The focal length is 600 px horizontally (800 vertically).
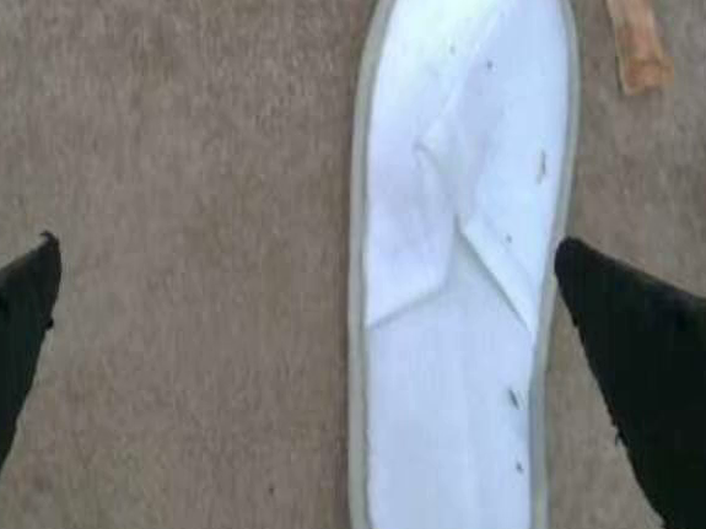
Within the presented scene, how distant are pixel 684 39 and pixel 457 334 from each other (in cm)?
19.4

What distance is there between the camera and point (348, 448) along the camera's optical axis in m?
0.265

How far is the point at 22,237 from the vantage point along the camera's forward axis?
25.5 centimetres

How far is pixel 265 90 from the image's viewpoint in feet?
0.963

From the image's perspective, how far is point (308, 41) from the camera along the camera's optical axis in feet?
0.995

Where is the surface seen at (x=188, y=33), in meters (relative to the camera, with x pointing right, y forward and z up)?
(-0.085, 0.292, 0.089)

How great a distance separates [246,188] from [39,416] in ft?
0.404

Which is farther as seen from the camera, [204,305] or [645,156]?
[645,156]

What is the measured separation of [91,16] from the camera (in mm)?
284

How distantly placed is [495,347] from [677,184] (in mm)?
132

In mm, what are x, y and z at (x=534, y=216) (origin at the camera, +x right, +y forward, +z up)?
(82, 287, 17)

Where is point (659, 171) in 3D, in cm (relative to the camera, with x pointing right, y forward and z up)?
(15.4, 32.5, 3.6)

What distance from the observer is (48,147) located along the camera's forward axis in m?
0.266

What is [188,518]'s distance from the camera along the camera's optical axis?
246 millimetres

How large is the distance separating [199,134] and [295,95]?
2.00 inches

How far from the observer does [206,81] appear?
0.947 feet

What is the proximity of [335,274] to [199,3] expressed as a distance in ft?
0.423

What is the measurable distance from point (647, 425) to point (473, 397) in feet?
0.510

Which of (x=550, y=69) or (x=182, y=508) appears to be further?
(x=550, y=69)

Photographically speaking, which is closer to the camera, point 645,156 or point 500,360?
point 500,360

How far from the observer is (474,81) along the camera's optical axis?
0.930ft
